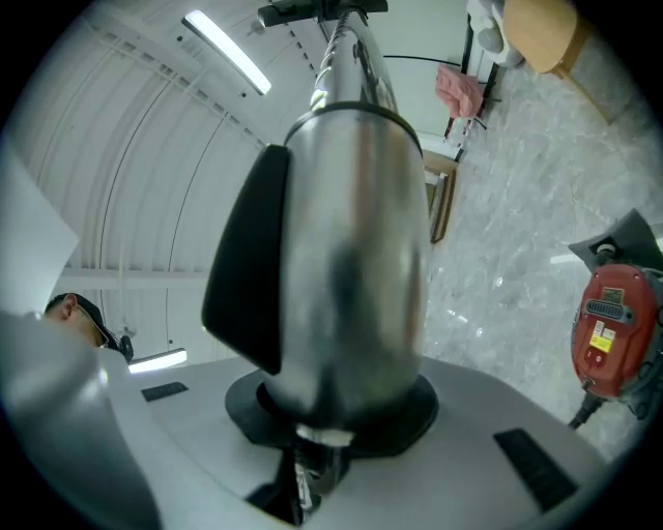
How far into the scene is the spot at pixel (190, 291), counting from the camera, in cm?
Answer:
The camera is 150.0 centimeters from the spot at pixel (190, 291).
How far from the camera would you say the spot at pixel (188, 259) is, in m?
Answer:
That's 1.402 meters.
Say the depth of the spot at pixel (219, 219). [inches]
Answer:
About 63.2 inches from the camera.
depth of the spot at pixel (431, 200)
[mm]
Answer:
Roughly 3924 millimeters from the viewpoint.
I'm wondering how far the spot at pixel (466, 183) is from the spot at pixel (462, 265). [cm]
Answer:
Somewhere around 166.7 centimeters.
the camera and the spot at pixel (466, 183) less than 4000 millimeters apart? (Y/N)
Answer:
Y
